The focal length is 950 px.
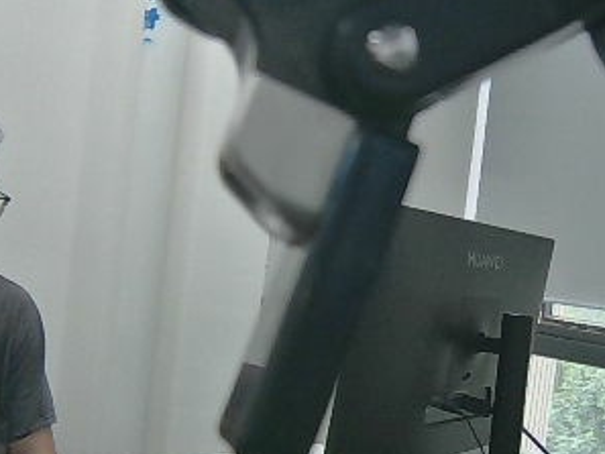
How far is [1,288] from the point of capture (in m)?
1.73

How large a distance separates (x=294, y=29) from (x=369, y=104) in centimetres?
1.2

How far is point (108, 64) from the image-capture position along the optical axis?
9.163 feet

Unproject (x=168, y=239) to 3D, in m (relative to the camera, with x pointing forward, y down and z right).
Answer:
(2.713, 0.037, -0.372)

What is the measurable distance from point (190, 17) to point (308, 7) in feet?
0.06

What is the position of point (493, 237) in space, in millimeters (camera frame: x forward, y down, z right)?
(1247, 13, 255)

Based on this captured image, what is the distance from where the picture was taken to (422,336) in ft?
3.69

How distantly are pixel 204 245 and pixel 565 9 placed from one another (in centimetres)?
251.2

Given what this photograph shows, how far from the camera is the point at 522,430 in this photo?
1.19 meters

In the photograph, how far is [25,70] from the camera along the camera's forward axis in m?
2.64

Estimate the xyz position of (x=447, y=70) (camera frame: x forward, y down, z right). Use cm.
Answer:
(11.2, -1.8, 1.7)

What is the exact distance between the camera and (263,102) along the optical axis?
0.11 m

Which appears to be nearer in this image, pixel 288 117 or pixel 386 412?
pixel 288 117

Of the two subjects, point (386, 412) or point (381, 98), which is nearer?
point (381, 98)

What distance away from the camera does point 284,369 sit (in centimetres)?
12.1

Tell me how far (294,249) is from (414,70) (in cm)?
2.7

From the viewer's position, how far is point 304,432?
12.5 centimetres

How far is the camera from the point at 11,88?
2.62m

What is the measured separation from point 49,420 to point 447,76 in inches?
67.89

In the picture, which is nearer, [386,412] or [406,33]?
[406,33]

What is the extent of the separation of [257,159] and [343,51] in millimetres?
16
